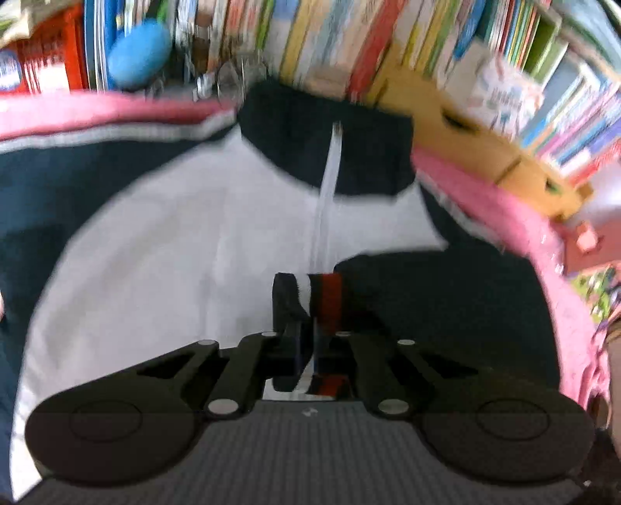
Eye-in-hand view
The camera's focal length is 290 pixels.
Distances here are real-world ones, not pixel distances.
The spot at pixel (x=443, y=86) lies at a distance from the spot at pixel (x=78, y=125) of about four hundred six millimetres.
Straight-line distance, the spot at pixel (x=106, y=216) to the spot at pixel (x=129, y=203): twenty-one millimetres.
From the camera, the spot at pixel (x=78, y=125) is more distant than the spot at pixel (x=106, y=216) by thirty-five millimetres.
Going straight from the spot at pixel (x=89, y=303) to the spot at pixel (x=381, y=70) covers three hundred forty-one millimetres.
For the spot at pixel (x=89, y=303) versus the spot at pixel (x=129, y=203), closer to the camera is the spot at pixel (x=89, y=303).
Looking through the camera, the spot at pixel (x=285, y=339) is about ninety-nine millimetres away.
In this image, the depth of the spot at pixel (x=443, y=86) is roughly two hundred eighty millimetres.
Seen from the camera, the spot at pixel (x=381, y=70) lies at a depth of two hundred seventy-one millimetres.
